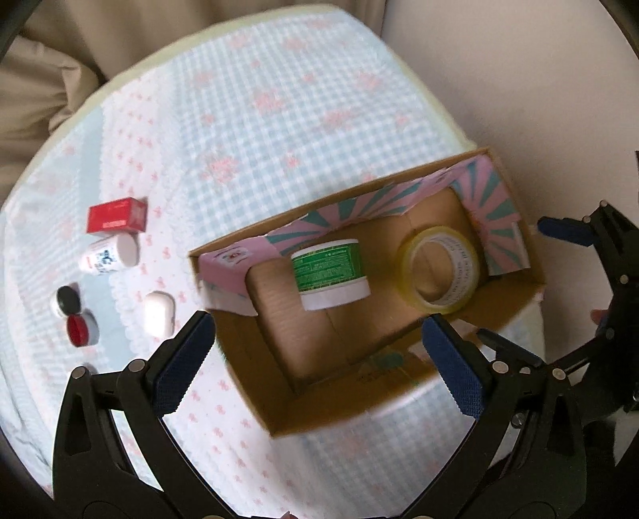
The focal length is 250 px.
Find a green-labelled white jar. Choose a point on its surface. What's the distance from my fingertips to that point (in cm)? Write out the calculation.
Where the fingertips would meet: pixel (319, 311), depth ≈ 13.1 cm
Green-labelled white jar: pixel (330, 274), depth ≈ 17.7 cm
Ahead = object depth - fingertip depth = 17.7 - 13.1 = 4.6 cm
Right of the fingertips ≈ 0.7 cm
Down from the fingertips ≈ -1.6 cm
Distance = √(ahead² + right² + down²) = √(4.6² + 0.7² + (-1.6)²) = 4.9 cm
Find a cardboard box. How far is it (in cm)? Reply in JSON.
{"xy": [403, 383], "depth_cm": 14.6}
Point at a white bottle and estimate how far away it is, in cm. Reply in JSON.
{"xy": [110, 256], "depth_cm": 20.7}
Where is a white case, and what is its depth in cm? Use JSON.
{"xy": [159, 313], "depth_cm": 21.7}
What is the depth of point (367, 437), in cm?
20.3
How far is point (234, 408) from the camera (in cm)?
20.3
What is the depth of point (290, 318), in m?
0.218
